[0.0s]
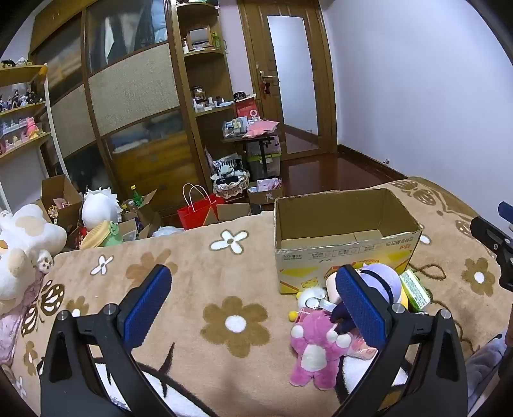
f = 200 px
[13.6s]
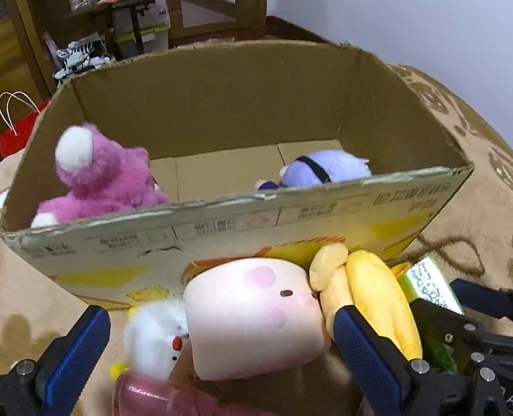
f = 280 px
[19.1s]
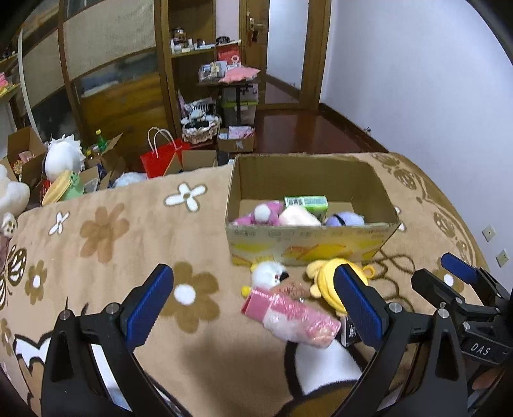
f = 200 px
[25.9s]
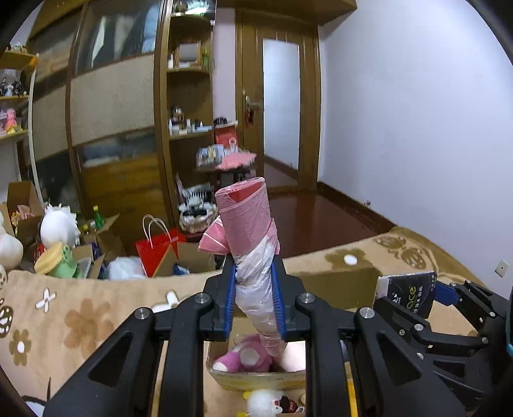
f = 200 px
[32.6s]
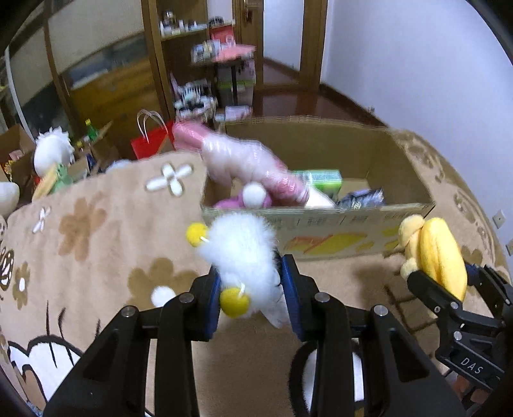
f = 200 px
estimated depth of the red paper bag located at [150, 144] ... 69.6 cm.
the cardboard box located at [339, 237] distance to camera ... 18.9 cm.
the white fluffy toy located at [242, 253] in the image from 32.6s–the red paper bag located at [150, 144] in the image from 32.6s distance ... 78.4 cm.
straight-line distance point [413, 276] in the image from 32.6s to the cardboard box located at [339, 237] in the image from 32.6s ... 9.3 cm.
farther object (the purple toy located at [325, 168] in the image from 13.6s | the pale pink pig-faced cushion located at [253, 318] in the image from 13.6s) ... The purple toy.
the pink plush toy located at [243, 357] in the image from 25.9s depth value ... 16.0 cm.
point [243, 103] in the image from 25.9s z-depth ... 162.4 cm.
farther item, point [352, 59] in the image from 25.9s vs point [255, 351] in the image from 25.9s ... Point [352, 59] in the image from 25.9s.
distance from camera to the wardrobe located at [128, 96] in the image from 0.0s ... 95.0 cm.
